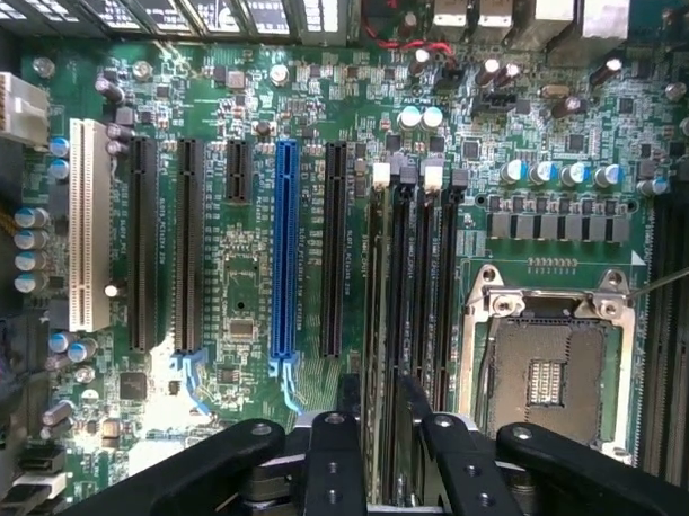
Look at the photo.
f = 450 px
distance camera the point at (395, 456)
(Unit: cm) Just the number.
18.9
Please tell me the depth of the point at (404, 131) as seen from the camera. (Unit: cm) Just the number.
19.0
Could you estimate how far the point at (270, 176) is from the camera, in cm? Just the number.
18.9
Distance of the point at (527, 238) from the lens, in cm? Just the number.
18.7
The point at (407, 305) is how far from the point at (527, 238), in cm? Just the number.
5.8
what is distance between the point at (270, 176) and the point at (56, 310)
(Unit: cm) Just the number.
10.6
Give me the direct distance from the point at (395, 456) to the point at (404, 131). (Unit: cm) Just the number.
14.0
